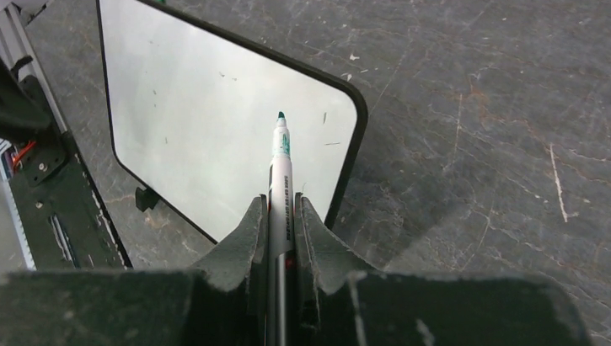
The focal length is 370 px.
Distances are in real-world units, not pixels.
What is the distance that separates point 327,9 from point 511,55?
210mm

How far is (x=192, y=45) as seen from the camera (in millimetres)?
282

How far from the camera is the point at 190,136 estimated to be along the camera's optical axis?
0.327m

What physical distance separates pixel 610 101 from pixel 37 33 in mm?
804

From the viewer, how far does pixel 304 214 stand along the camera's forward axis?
0.394ft

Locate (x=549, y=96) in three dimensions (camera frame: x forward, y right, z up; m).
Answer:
(0.343, 0.224, 0.071)

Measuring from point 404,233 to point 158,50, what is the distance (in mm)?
277

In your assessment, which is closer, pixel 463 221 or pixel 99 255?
pixel 463 221

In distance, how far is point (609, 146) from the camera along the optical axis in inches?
12.56

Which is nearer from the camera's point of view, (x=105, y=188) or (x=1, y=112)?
(x=1, y=112)

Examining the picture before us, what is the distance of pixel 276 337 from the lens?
98mm

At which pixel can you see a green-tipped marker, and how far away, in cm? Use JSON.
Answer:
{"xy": [281, 156], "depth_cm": 15.9}

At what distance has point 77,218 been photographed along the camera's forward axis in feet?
1.500

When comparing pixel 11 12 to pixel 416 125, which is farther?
pixel 11 12

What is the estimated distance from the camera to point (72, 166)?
0.486 m

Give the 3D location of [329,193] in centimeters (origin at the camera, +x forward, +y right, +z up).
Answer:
(25.5, 1.7, -1.4)

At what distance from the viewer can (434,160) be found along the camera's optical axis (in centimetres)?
35.5

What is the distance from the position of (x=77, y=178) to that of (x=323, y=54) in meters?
0.364
